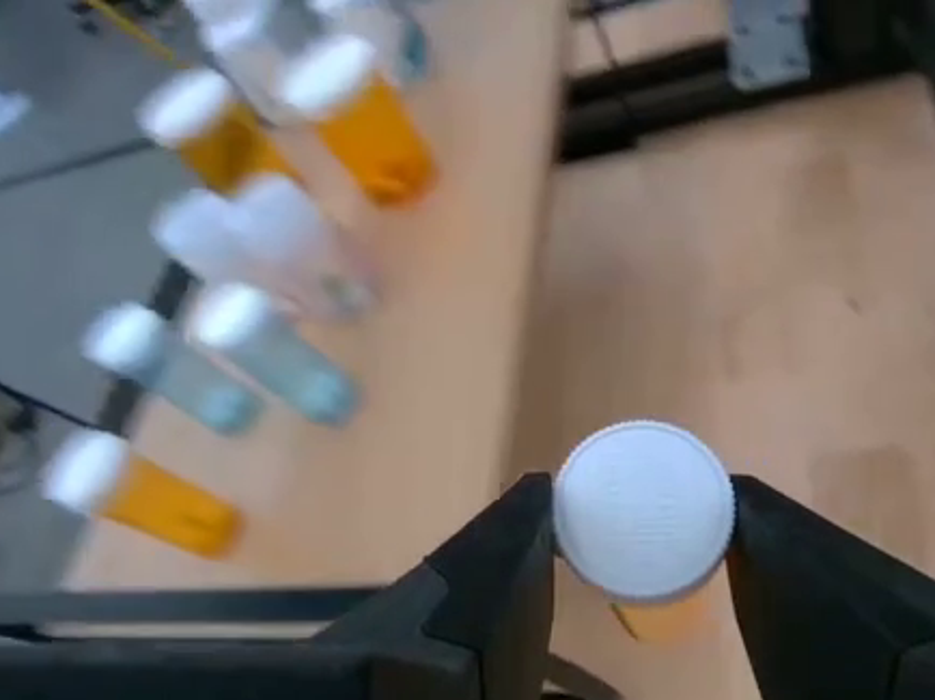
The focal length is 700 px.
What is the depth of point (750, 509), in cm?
9.3
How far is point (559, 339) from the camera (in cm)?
45.9
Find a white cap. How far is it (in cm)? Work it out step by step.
Location: (643, 483)
Endpoints: (644, 421), (644, 602)
Size in pixels = 602 − 421 = 181 px
Physical size ≈ 2.5 cm
Depth = focal length × physical size / size in pixels = 700 × 2.5 / 181 = 9.7 cm
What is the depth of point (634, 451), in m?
0.101
